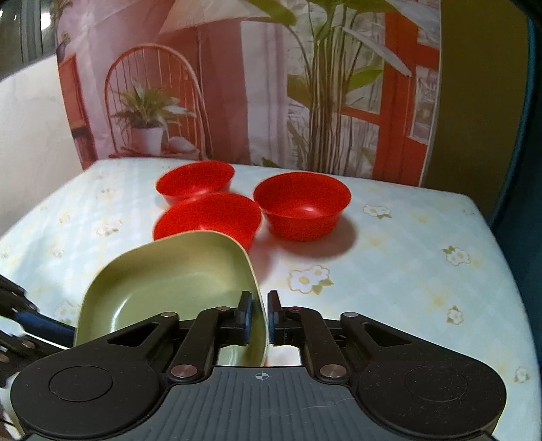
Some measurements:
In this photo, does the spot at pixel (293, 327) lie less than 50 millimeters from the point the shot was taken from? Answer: No
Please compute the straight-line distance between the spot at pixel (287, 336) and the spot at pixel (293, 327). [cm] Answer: About 0.5 centimeters, straight-line.
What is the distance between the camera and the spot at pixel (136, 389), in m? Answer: It's about 0.045 meters away.
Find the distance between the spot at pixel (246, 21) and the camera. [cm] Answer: The depth is 37.0 centimeters.
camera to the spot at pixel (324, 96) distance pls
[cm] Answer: Roughly 42.5 centimeters.
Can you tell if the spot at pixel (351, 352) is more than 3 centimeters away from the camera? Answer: Yes
